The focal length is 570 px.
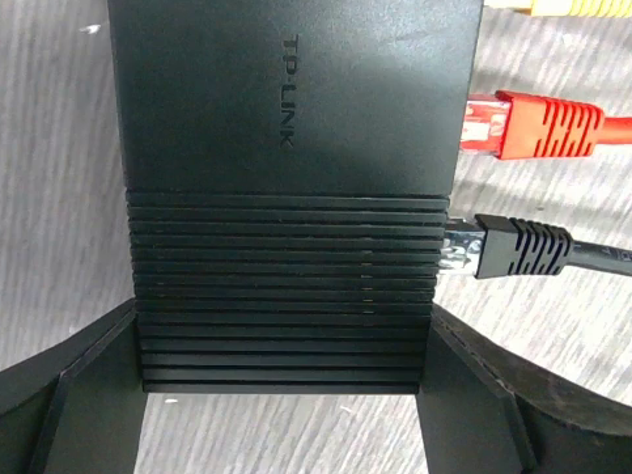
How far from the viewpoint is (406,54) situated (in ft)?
0.33

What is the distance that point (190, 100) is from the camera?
10.1 cm

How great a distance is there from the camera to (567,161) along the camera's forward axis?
0.16m

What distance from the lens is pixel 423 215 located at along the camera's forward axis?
4.53 inches

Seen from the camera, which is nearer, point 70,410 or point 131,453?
point 70,410

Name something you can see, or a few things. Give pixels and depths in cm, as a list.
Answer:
- black TP-LINK switch (291, 121): 10.4 cm

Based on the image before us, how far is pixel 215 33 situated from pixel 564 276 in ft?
0.43

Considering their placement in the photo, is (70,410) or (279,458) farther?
(279,458)

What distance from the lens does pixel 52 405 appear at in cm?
8.3

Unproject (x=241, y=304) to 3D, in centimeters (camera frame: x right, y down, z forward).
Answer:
(-1.6, 1.4, 11.9)

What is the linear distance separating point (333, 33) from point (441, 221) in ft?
0.14

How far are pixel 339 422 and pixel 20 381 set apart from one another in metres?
0.12

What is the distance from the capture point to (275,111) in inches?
4.07

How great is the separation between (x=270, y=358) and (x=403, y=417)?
80mm

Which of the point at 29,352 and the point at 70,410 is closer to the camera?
the point at 70,410

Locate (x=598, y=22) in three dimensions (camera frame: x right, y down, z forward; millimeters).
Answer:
(69, -52, 141)

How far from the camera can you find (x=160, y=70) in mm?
98

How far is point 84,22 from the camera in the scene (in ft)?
0.38
